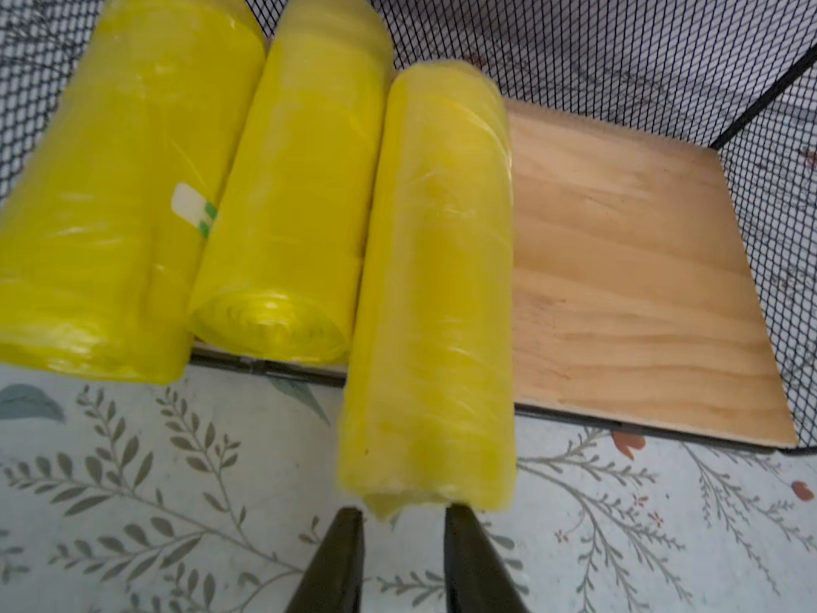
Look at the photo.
The yellow roll measures 4 centimeters across.
